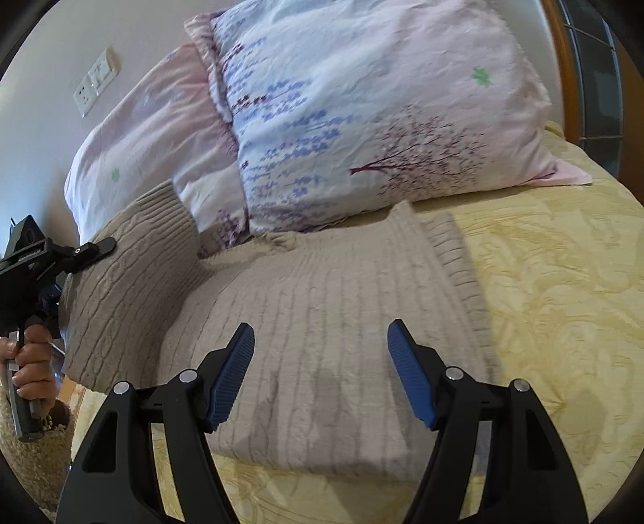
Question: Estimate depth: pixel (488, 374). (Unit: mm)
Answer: The depth is 100 millimeters.

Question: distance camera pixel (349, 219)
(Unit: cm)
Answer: 28.0 centimeters or so.

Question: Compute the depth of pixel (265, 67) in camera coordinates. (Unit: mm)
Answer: It's 215 millimeters away.

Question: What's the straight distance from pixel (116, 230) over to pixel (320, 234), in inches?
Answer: About 8.3 inches.

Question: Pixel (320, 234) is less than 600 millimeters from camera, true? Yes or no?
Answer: yes

